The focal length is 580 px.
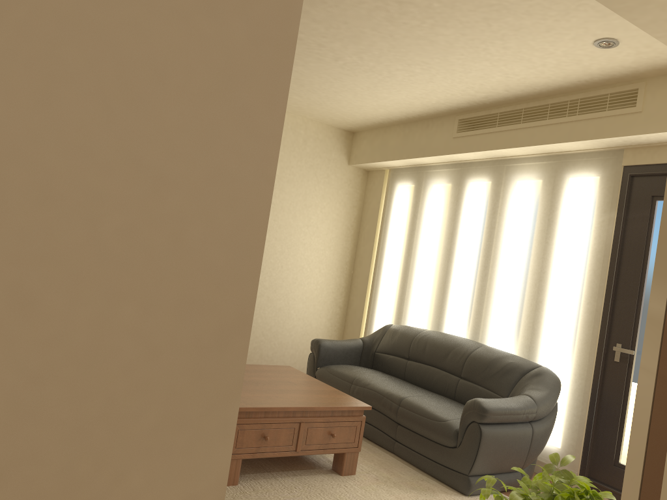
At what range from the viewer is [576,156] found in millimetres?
4688

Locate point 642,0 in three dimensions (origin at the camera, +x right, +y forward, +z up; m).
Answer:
(1.20, 2.24, 0.97)

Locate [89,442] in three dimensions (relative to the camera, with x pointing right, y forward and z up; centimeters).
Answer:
(-22, 52, -17)

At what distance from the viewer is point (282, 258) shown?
21.6 ft

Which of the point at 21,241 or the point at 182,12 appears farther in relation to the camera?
the point at 182,12

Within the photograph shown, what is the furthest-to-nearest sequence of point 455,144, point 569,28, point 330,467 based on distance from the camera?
point 455,144, point 330,467, point 569,28

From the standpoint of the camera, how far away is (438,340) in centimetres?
521

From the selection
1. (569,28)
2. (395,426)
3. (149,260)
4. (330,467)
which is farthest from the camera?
(395,426)

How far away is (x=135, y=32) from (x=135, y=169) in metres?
0.12

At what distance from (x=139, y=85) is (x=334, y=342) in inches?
209

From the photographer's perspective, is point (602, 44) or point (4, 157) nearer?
point (4, 157)

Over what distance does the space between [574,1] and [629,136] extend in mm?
1321

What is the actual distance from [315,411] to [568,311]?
2.20 m

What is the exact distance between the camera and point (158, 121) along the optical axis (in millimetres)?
531

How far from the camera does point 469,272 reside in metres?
5.48

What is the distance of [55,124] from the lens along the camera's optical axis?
486 mm

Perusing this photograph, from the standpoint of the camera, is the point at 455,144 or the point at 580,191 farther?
the point at 455,144

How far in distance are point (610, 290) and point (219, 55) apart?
4.36 metres

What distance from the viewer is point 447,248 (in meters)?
5.78

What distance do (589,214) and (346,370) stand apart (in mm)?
2462

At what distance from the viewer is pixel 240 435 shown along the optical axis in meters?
3.44

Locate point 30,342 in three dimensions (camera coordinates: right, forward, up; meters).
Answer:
(-0.25, 0.49, -0.08)

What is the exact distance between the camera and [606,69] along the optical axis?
13.0ft
